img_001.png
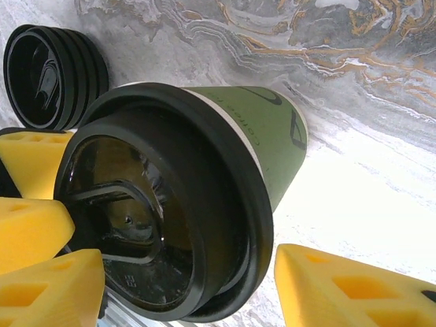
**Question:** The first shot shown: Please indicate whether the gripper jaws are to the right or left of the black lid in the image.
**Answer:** right

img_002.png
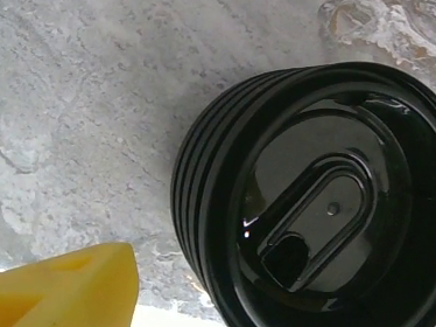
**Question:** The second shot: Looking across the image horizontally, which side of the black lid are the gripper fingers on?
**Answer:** left

